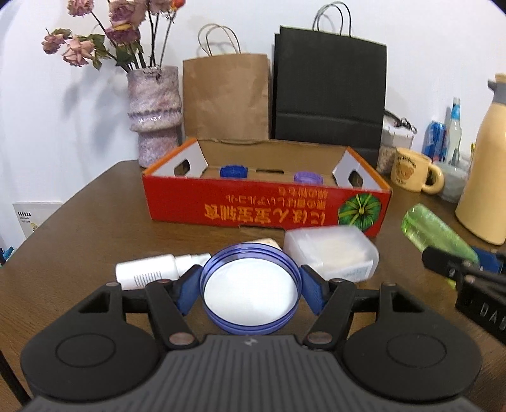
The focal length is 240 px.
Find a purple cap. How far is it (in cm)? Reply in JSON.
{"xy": [308, 177], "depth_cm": 42.9}
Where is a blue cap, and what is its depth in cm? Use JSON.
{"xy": [233, 171], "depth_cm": 44.8}
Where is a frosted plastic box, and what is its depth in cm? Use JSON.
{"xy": [332, 253], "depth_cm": 21.0}
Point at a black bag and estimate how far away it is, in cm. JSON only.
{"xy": [329, 91], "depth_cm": 44.4}
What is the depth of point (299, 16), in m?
0.44
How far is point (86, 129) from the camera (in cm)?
58.2
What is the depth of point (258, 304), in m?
0.13
